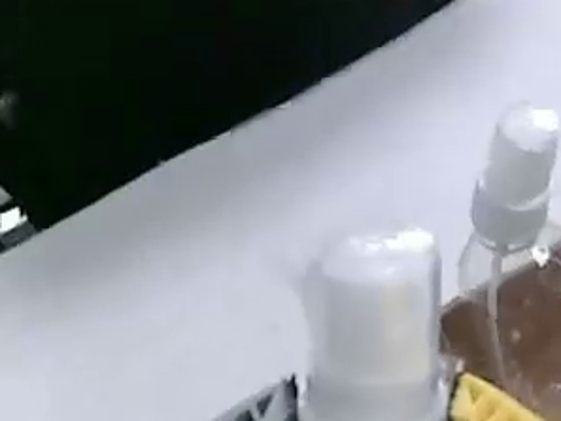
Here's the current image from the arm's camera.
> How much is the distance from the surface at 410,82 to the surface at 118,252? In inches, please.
6.3
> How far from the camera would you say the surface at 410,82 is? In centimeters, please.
41.2
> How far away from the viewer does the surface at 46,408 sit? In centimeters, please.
35.5
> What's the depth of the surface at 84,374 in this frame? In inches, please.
14.2
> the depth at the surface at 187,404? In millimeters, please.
337
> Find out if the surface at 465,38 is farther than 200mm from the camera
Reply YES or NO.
YES
